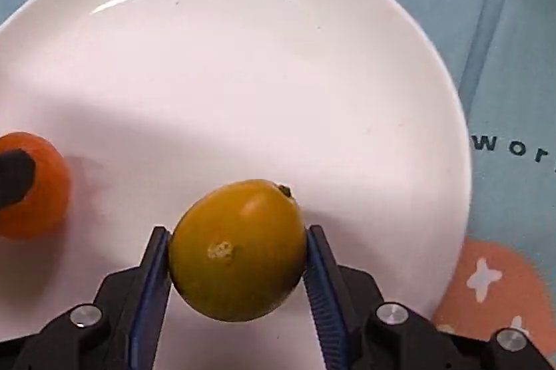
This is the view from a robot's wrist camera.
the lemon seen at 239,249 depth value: 0.096 m.
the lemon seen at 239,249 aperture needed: 0.038 m.
